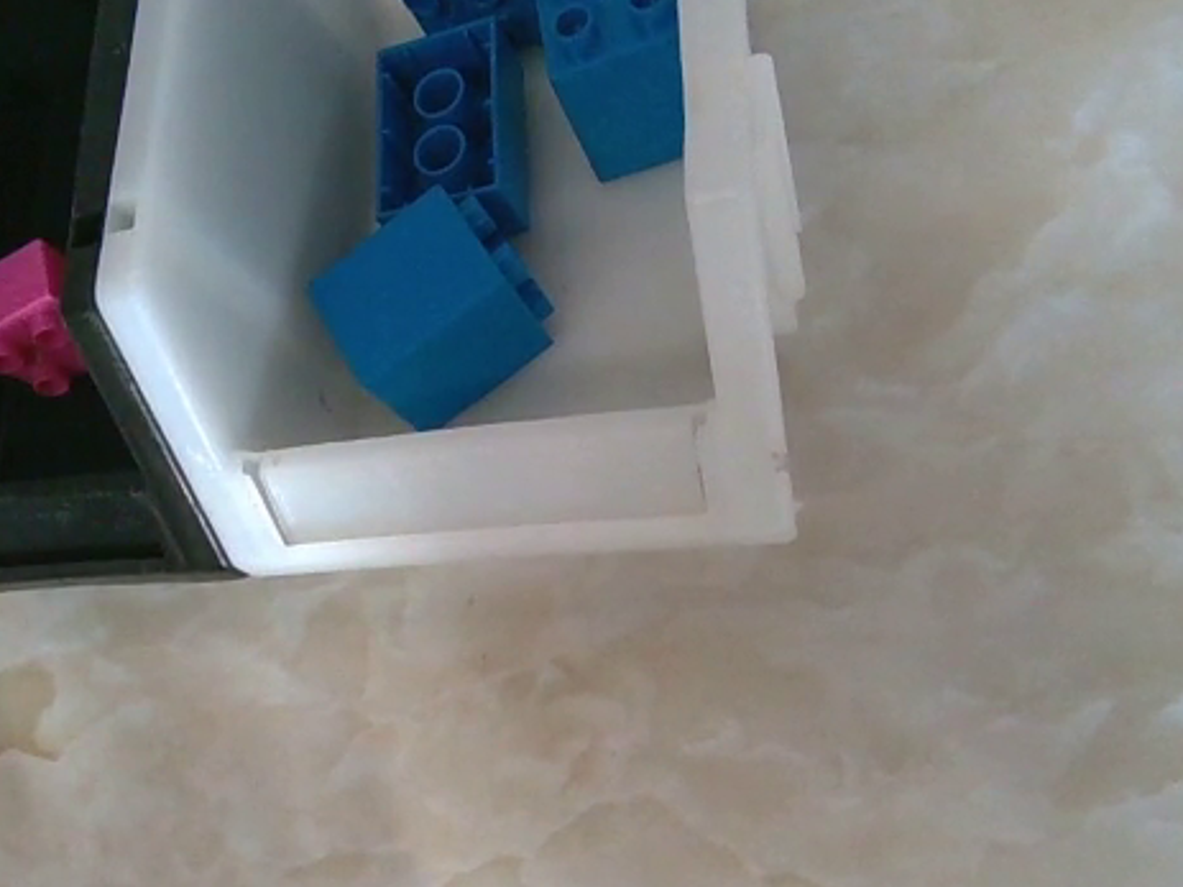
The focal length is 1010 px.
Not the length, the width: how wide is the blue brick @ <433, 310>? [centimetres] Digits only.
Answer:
4.3
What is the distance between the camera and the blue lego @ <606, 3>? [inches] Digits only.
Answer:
8.1
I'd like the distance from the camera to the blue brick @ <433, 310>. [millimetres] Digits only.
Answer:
214
